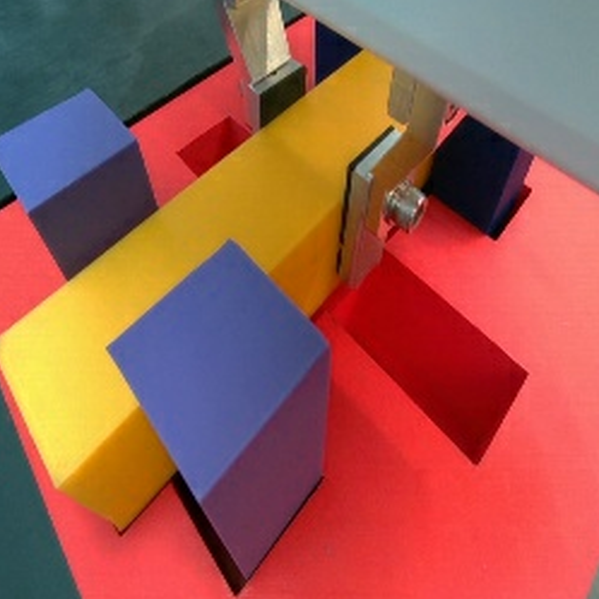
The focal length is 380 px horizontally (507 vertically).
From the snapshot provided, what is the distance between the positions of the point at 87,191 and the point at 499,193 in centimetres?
14.0

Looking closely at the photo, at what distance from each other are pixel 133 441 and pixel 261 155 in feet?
0.246

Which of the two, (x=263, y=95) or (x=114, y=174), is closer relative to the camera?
(x=114, y=174)

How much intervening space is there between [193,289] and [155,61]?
0.272m

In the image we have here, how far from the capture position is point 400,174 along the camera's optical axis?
0.108 meters

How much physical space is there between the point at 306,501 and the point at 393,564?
0.085ft

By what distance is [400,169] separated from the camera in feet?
0.351

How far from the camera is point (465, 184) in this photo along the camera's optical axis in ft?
0.502

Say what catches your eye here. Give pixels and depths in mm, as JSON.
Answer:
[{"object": "bar", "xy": [198, 212], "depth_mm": 110}, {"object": "posts", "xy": [232, 386], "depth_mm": 65}]

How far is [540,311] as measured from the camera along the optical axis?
138 mm

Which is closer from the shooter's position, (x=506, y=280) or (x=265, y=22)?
(x=265, y=22)

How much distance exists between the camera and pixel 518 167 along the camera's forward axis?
141 mm

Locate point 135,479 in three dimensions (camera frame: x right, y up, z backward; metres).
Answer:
(-0.042, -0.034, -0.094)

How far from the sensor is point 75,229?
101 millimetres

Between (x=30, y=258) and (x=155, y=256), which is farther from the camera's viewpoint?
(x=30, y=258)

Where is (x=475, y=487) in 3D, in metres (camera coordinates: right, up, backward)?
(0.051, -0.041, -0.110)

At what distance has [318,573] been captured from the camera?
10.0 cm

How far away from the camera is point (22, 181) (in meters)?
0.094
